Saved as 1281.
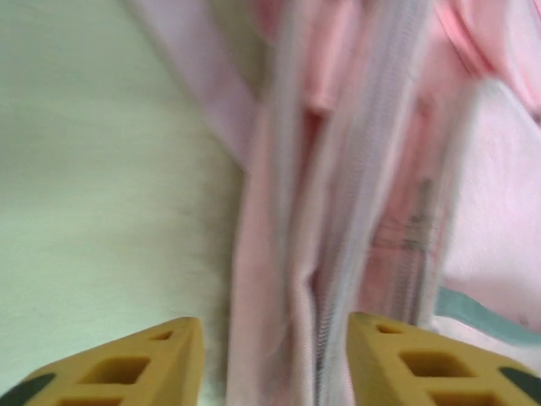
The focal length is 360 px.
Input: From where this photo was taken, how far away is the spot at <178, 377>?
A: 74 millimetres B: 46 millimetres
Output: A
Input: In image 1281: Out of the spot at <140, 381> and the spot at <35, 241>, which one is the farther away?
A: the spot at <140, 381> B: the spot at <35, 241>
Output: B
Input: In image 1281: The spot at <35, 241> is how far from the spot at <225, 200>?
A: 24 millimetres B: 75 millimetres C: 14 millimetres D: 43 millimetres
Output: B
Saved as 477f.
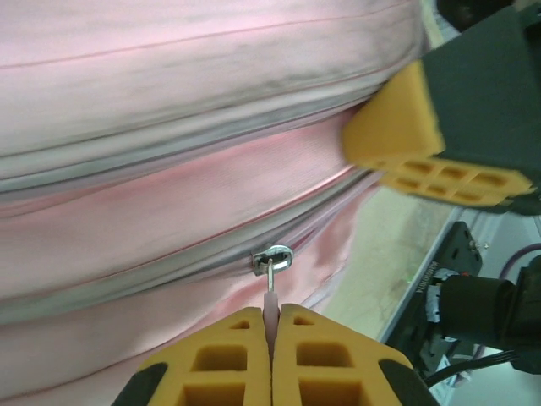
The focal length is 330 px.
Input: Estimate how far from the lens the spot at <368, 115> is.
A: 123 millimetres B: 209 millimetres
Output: A
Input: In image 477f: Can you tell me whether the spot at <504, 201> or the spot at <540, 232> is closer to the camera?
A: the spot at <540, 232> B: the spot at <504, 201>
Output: B
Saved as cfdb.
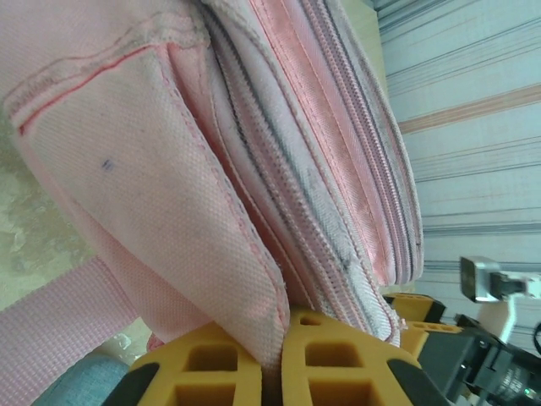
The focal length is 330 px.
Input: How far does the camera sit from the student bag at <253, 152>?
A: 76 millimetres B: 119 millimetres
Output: A
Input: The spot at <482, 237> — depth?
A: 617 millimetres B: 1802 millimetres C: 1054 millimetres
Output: A
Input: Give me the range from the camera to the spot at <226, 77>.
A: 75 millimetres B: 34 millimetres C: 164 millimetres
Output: A
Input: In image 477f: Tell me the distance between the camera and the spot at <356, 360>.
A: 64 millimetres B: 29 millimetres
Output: A
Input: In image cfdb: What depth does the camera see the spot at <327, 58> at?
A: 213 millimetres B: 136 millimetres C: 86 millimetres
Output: C
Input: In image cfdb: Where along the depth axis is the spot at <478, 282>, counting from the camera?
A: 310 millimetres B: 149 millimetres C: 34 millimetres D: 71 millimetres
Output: A
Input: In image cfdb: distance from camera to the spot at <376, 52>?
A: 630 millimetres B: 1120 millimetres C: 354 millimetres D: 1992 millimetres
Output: A
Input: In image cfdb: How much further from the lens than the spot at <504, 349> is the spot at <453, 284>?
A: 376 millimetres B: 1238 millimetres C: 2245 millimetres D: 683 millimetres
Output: A
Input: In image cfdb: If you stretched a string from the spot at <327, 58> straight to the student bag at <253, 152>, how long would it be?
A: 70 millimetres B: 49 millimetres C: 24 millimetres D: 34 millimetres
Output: D
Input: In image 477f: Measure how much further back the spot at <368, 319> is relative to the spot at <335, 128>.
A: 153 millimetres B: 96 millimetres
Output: A
